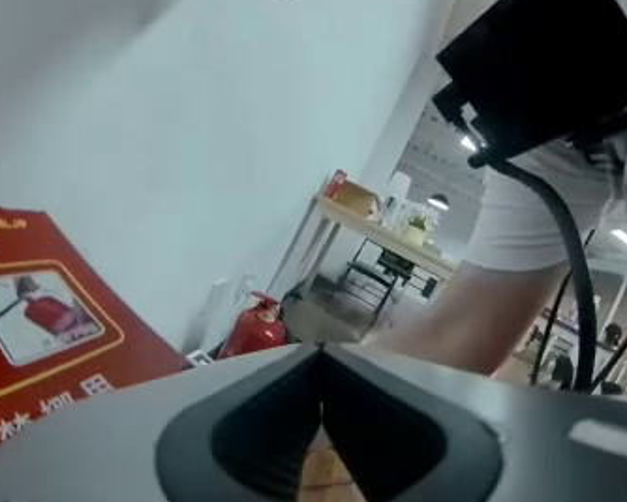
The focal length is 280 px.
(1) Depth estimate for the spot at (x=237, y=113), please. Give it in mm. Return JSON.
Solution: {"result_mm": 380}
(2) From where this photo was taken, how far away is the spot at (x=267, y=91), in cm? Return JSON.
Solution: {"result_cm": 41.2}
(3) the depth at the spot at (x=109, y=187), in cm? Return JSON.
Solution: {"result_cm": 25.9}
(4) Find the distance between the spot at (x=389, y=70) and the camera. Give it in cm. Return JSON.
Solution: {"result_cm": 106.9}
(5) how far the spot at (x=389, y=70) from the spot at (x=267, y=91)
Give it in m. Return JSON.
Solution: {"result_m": 0.944}
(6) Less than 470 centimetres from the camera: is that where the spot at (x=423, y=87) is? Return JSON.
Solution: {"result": true}
